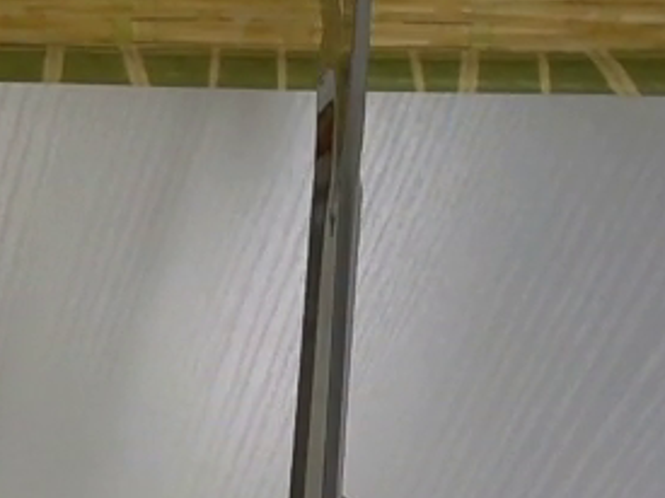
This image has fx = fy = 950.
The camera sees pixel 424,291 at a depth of 11 inches.
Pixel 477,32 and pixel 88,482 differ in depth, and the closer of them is pixel 477,32.
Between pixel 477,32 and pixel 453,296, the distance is 3 inches.
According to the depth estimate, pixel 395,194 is 10 inches from the camera.
